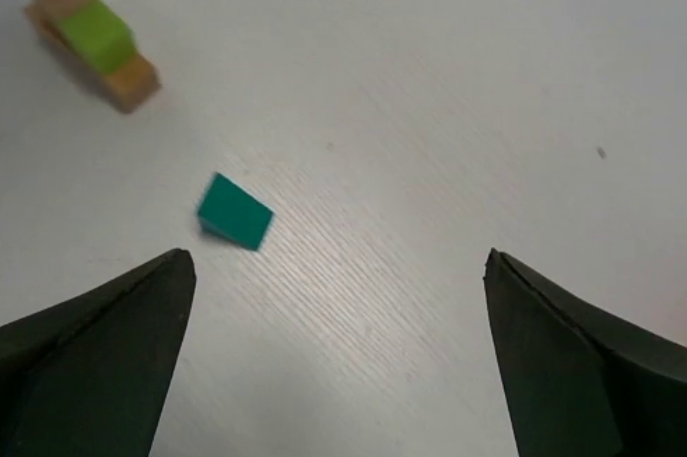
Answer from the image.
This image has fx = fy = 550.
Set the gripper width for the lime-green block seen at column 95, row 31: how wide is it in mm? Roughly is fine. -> Edge to edge, the lime-green block seen at column 95, row 31 spans 28 millimetres.
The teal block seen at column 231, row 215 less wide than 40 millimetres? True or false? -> True.
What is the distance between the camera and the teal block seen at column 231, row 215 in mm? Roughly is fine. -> The camera's distance to the teal block seen at column 231, row 215 comes out to 296 millimetres.
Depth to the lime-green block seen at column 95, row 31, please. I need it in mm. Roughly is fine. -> The range from the camera to the lime-green block seen at column 95, row 31 is 279 millimetres.
